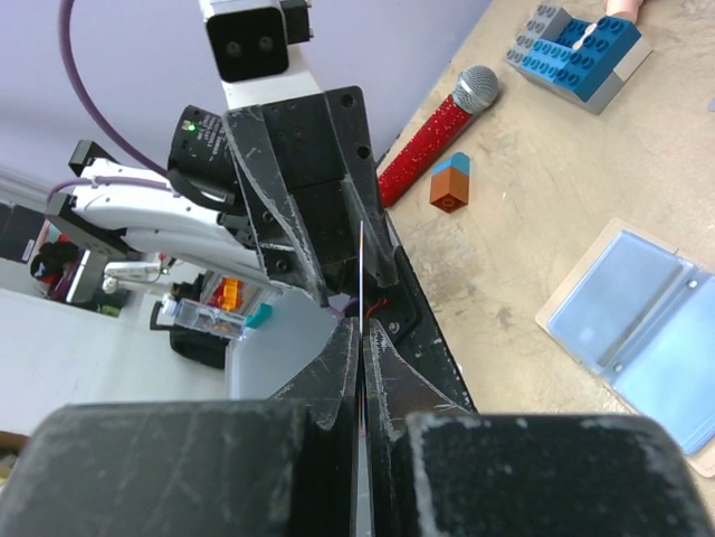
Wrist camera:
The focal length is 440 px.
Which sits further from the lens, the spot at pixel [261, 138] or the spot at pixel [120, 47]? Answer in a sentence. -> It's the spot at pixel [120, 47].
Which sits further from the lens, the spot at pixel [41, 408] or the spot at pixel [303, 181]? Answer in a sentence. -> It's the spot at pixel [41, 408].
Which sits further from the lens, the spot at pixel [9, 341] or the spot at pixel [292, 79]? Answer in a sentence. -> It's the spot at pixel [9, 341].
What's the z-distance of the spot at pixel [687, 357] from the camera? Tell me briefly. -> Maybe 26.6cm.
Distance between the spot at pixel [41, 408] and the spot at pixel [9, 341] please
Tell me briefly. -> Roughly 44.3cm in a straight line.
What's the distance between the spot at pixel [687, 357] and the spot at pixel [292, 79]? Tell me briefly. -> Somewhere around 29.2cm.
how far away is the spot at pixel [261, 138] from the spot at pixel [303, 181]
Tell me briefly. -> Roughly 3.3cm.
